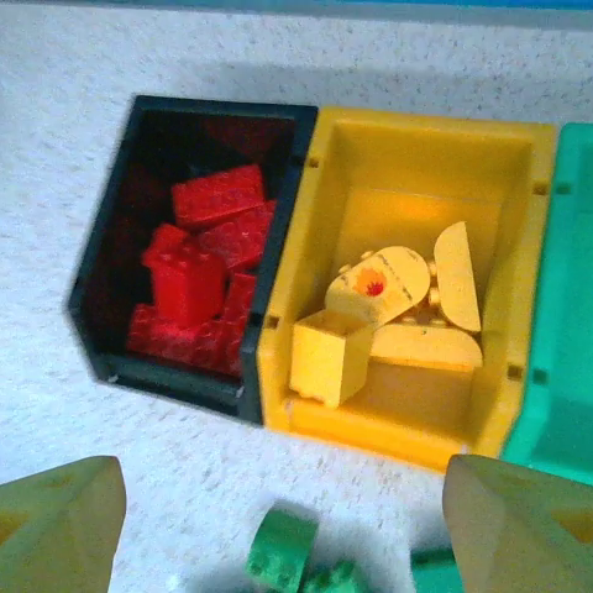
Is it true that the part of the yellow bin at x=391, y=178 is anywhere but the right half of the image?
No.
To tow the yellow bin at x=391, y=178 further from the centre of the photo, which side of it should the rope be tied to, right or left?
Right.
